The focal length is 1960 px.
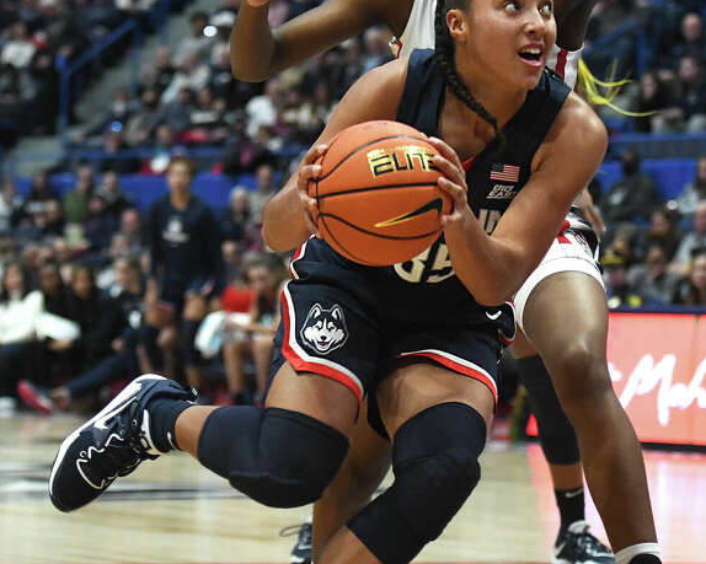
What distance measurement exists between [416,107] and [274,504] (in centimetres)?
93

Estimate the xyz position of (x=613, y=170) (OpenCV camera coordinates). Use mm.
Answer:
(2175, -936, 16331)

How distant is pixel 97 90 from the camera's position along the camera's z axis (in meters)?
23.7

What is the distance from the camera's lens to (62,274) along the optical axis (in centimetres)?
1705

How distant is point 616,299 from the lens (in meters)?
13.9

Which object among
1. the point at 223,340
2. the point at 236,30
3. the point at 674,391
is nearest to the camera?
the point at 236,30

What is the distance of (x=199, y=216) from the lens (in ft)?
47.7

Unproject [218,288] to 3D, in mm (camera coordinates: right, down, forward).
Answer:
(-1004, 44, 14819)

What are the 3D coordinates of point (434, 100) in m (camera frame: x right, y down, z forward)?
(0.18, -0.40, 4.35)

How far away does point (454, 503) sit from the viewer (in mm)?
3942

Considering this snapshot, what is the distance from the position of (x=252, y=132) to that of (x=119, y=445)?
50.8ft

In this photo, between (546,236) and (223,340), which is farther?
(223,340)

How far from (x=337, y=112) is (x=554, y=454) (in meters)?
2.43

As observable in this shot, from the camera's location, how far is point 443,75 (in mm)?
4362

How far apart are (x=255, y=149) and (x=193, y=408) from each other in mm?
14191

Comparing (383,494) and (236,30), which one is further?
(236,30)

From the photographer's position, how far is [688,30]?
17.2m

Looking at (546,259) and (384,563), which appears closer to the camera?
(384,563)

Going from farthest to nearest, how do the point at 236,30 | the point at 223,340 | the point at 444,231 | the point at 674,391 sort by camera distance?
the point at 223,340 → the point at 674,391 → the point at 236,30 → the point at 444,231

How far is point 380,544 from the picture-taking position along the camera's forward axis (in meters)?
3.89

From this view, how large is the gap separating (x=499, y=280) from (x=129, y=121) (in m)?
18.1

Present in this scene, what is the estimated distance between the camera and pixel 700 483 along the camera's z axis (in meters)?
10.2

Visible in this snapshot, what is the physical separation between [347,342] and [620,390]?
29.8ft
